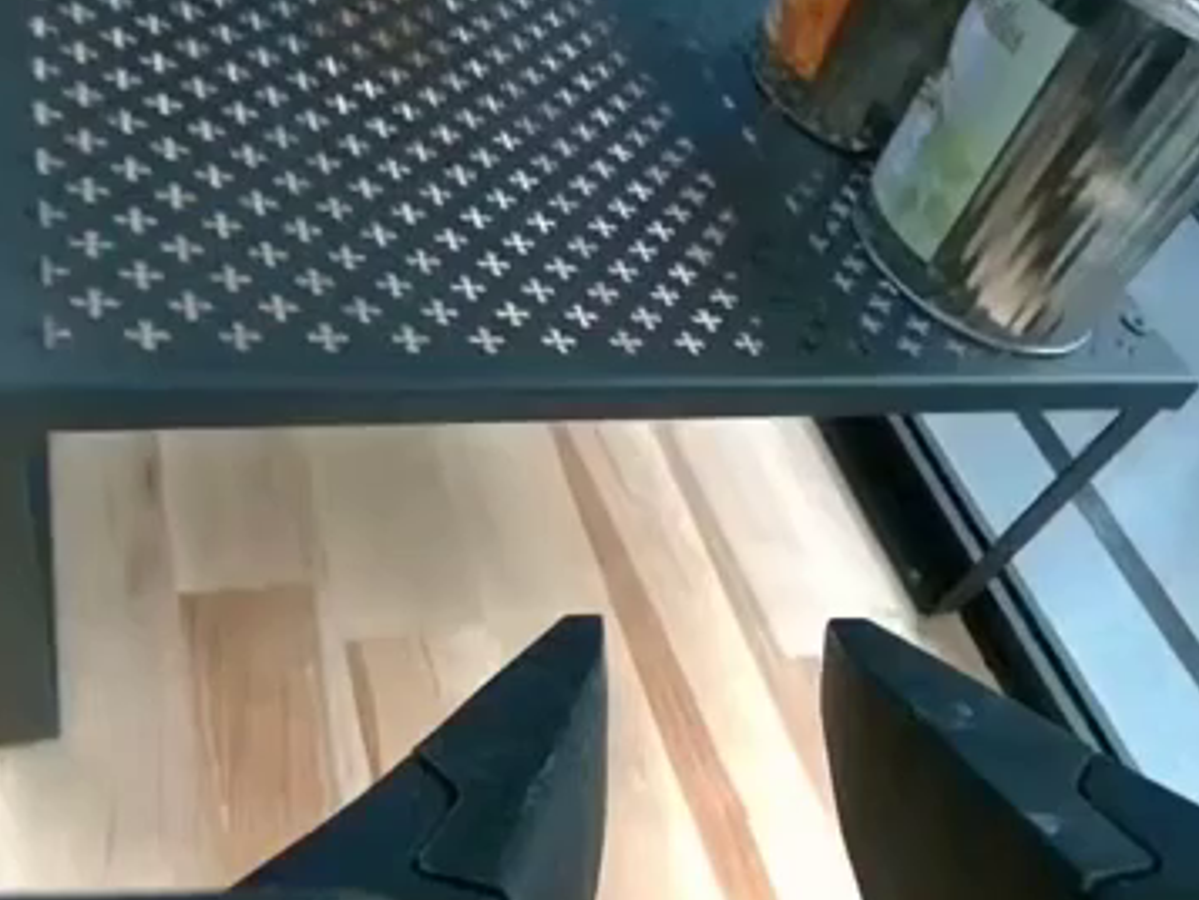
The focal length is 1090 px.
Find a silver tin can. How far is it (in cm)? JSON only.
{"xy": [1133, 52], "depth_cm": 23.4}
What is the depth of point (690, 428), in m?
0.439
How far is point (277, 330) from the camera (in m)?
0.206
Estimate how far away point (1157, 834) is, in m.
0.063
